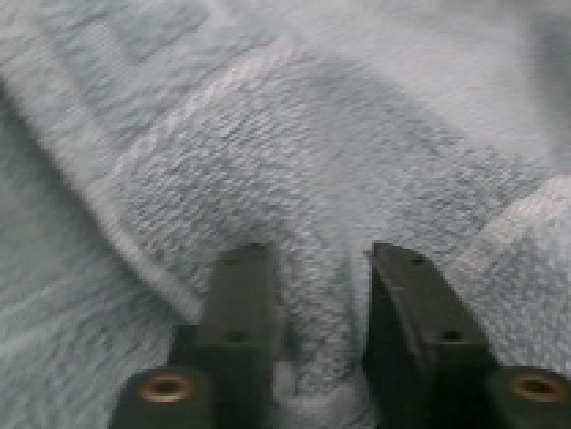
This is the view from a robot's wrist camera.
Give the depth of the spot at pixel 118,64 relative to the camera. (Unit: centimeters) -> ~13.1 centimetres.
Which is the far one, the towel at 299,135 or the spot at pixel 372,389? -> The towel at 299,135.
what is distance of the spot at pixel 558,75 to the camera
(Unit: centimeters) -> ~26.0 centimetres.
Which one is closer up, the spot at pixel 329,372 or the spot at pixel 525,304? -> The spot at pixel 329,372.
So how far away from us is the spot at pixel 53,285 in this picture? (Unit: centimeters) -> ~11.2 centimetres.
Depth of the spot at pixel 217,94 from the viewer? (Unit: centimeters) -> ~11.8 centimetres.
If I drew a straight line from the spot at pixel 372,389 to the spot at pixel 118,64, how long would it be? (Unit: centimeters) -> ~8.7 centimetres.
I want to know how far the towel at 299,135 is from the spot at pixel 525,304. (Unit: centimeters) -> ~5.7 centimetres.
